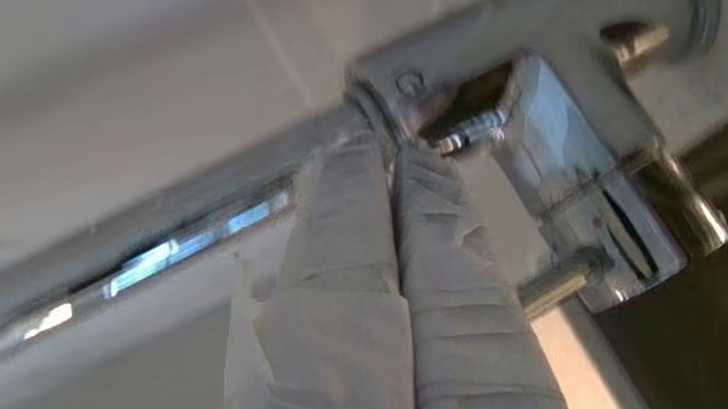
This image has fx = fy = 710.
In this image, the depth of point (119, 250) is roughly 188 millimeters.
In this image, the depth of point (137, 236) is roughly 189 millimeters.
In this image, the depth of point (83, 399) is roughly 571 millimeters.
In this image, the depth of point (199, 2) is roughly 219 millimeters.
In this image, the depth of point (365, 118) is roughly 201 millimeters.
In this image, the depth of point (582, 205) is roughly 201 millimeters.
